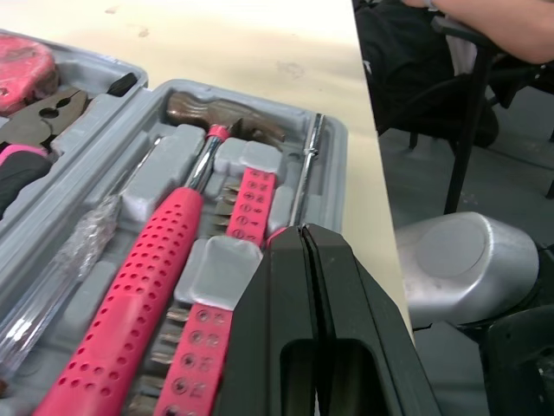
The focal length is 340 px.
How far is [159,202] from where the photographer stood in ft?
0.503

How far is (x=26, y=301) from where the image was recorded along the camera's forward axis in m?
0.116

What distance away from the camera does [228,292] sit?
0.406 ft

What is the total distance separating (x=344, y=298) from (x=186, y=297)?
0.077 m

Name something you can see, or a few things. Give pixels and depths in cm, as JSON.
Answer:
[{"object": "screwdriver", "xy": [78, 252], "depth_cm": 13.0}, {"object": "chair", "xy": [467, 130], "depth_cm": 80.1}, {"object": "pink bit strip", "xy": [247, 204], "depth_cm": 15.6}]

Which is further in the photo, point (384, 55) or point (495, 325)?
point (384, 55)

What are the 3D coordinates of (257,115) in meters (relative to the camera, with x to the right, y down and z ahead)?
(-0.012, -0.056, 0.203)

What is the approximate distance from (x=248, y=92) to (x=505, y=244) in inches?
8.96

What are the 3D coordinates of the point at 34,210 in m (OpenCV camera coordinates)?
(-0.097, 0.000, 0.135)

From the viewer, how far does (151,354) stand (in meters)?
0.114

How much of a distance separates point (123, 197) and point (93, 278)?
0.039 m

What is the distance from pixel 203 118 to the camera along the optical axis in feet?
0.657

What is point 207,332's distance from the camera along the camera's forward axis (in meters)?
0.115

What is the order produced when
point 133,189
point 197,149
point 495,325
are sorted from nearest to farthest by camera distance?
point 133,189
point 197,149
point 495,325

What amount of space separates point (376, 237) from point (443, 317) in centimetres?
14.8

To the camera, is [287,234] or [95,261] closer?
[287,234]

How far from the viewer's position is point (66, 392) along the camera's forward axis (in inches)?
3.80

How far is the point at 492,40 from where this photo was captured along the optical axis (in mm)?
655
